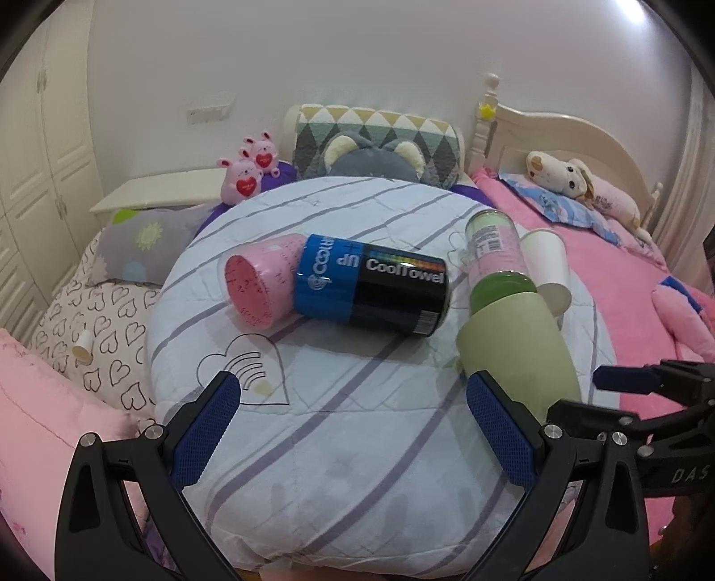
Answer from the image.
Say the depth of pixel <431, 417>. (Unit: inches) Just the number.
Answer:
6.5
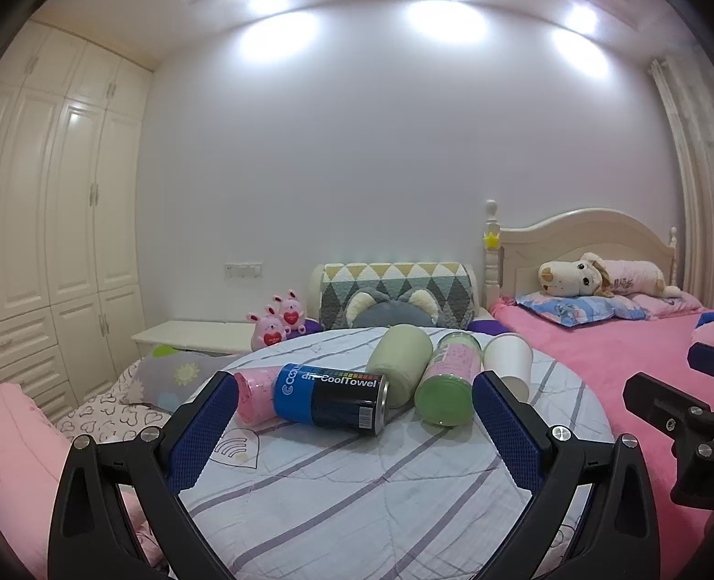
Say the depth of pixel <323, 268>. (Unit: inches) Just the number.
Answer:
51.2
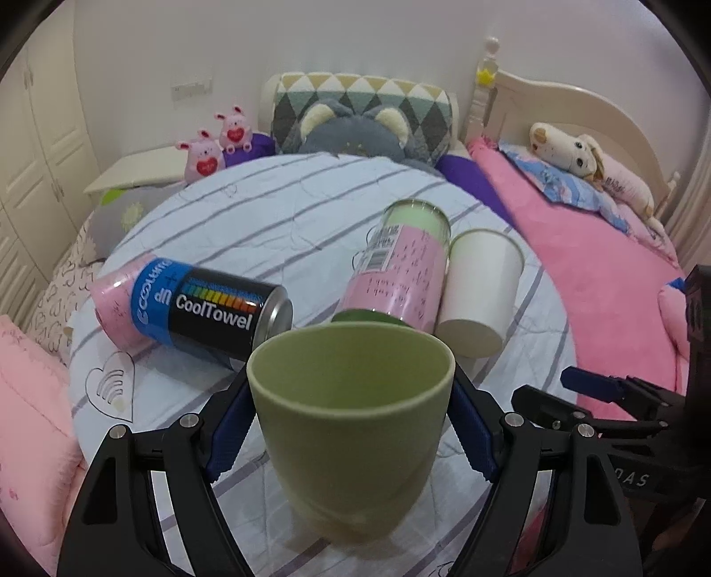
Say the depth of pixel <434, 95>. (Unit: inches) Just the number.
Answer:
31.0
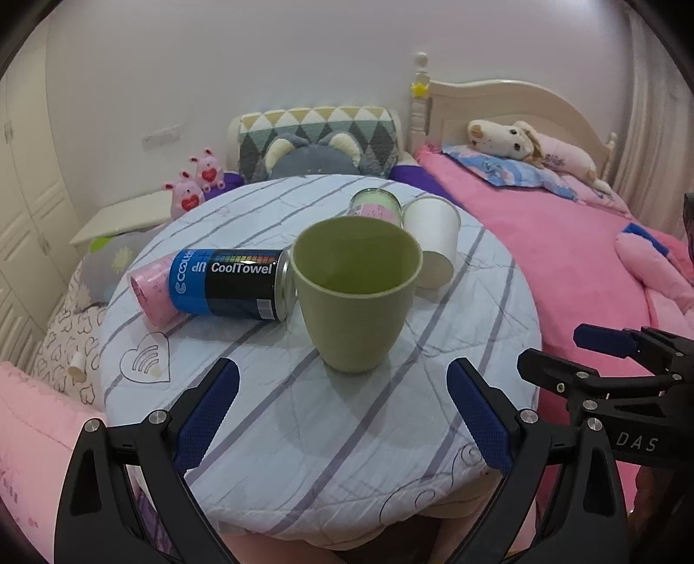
Say the depth of pixel <430, 453>. (Unit: inches) Just the number.
Answer:
5.9
